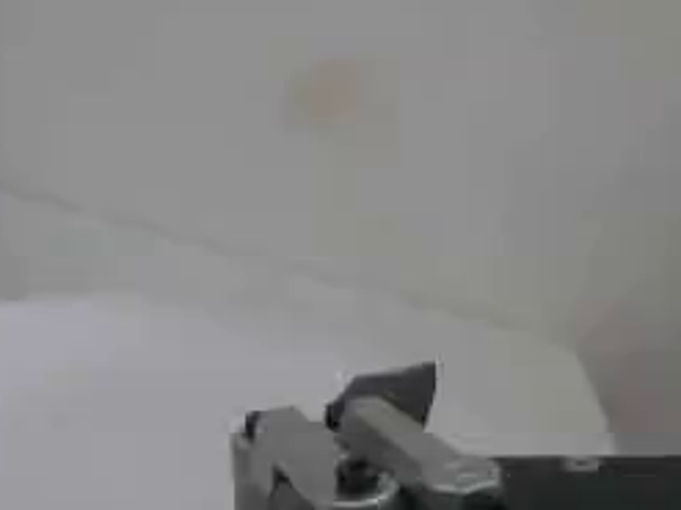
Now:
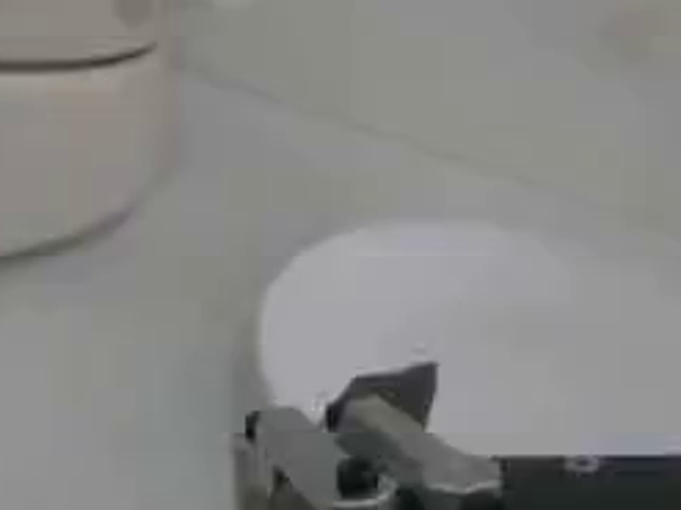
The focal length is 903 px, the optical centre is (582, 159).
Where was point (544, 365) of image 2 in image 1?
[160, 435]
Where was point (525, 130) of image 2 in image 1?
[215, 195]
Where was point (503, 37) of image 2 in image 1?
[188, 103]
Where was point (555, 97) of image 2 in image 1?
[245, 162]
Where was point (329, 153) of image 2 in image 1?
out of view
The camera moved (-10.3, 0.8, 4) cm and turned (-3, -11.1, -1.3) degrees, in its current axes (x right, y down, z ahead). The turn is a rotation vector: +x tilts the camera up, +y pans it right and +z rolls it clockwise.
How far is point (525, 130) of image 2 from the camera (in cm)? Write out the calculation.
Match in image 1: (215, 195)
Lens distortion: small
With the camera's turn undone = (215, 195) rotated by (3, 11.1, 1.3) degrees = (406, 141)
Parallax in x = 406 - 525 = -119 px
Pixels from centre = 406 - 582 = -176 px
Depth = (focal length * move right - pixels from centre * move ahead) / parallax = (903 * (-10.3) - (-176) * 4) / (-119) = (-9300.9 - (-704)) / (-119) = -8596.9 / (-119) = 72.2 cm
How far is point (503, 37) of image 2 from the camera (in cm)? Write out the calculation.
Match in image 1: (188, 103)
Lens distortion: small
With the camera's turn undone = (188, 103) rotated by (3, 11.1, 1.3) degrees = (383, 54)
Parallax in x = 383 - 503 = -120 px
Pixels from centre = 383 - 582 = -199 px
Depth = (focal length * move right - pixels from centre * move ahead) / parallax = (903 * (-10.3) - (-199) * 4) / (-120) = (-9300.9 - (-796)) / (-120) = -8504.9 / (-120) = 70.9 cm
